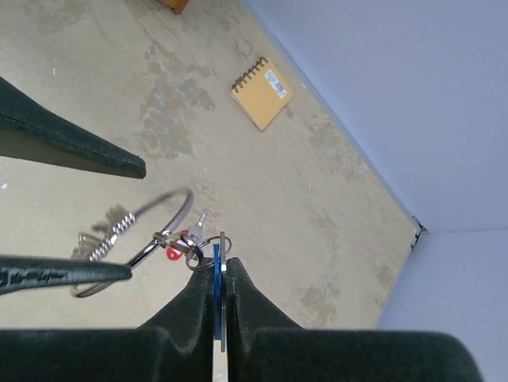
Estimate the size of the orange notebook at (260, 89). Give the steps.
Real span: about 8.5 cm
Endpoints: (245, 73), (280, 110)
Span in pixels = sqrt((280 - 245)^2 + (110 - 73)^2) = 51 px
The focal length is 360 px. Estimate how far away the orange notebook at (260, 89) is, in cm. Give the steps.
Distance from the camera = focal length * real span / span in pixels = 360 * 8.5 / 51 = 60.0 cm
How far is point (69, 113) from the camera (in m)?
0.454
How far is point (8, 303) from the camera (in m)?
0.405
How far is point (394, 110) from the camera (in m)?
0.638
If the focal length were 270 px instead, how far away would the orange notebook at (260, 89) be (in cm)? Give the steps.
Distance from the camera = focal length * real span / span in pixels = 270 * 8.5 / 51 = 45.0 cm
